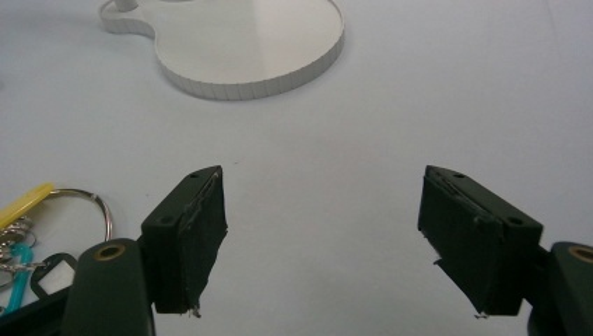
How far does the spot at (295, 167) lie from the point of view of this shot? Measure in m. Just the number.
0.193
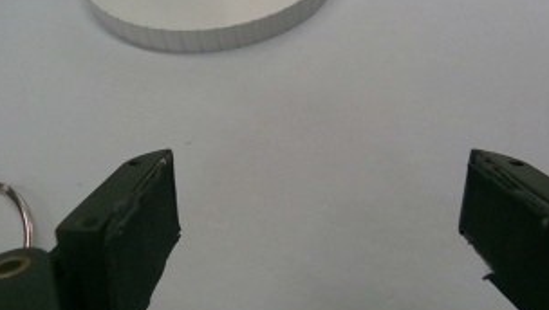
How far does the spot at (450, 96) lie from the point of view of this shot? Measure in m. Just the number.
0.197
